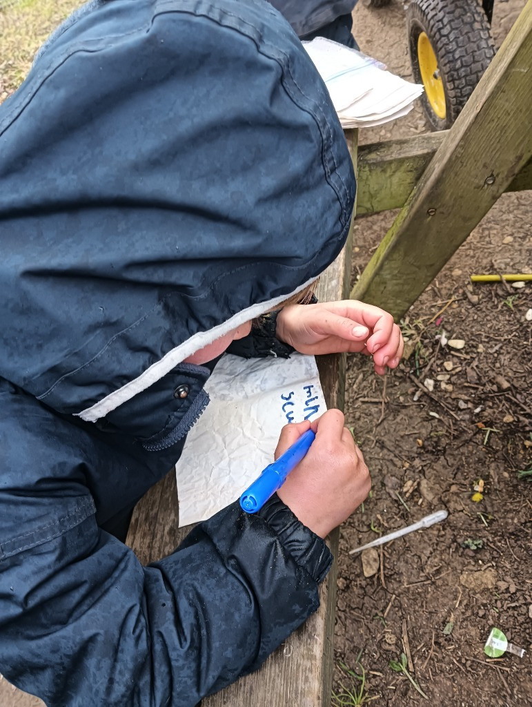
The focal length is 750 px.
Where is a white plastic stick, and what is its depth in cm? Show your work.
Position in the image: (405, 530)
Endpoints: (349, 554), (447, 512)
Size in the image = sqrt((447 - 349)^2 + (554 - 512)^2) = 107 px
Actual size: about 14.7 cm
Depth = focal length * actual size / size in the image = 750 * 14.7 / 107 = 103.0 cm
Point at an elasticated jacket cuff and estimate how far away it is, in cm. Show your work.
Position in the image: (297, 538)
Endpoints: (266, 502), (326, 573)
Size in the image = sqrt((326 - 266)^2 + (573 - 502)^2) = 93 px
Actual size: about 7.8 cm
Depth = focal length * actual size / size in the image = 750 * 7.8 / 93 = 62.9 cm
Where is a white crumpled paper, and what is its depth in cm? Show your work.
Position in the image: (243, 429)
Endpoints: (179, 526), (299, 353)
Size in the image = sqrt((299 - 179)^2 + (526 - 353)^2) = 211 px
Actual size: about 21.1 cm
Depth = focal length * actual size / size in the image = 750 * 21.1 / 211 = 75.0 cm
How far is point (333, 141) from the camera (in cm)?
53.0
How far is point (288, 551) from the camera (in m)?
0.619
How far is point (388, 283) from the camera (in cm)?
103.7
